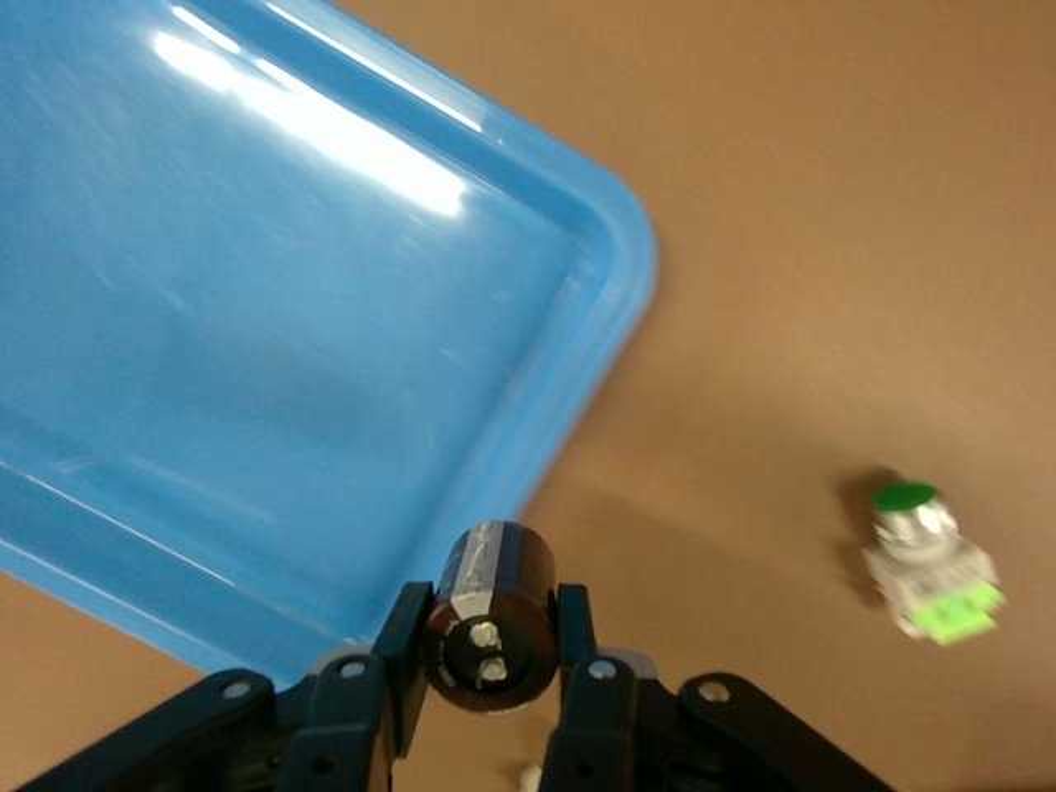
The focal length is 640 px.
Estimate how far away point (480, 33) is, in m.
0.250
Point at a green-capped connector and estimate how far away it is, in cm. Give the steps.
Position in the image: (928, 563)
Endpoints: (891, 483), (965, 638)
Apparent size = √((965 - 891)² + (638 - 483)²) = 172 px
Physical size ≈ 7.0 cm
Depth = focal length × physical size / apparent size = 640 × 7.0 / 172 = 26.0 cm
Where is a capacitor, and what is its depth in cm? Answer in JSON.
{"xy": [490, 616], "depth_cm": 13.7}
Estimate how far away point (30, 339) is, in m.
0.277
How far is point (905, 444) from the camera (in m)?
0.281
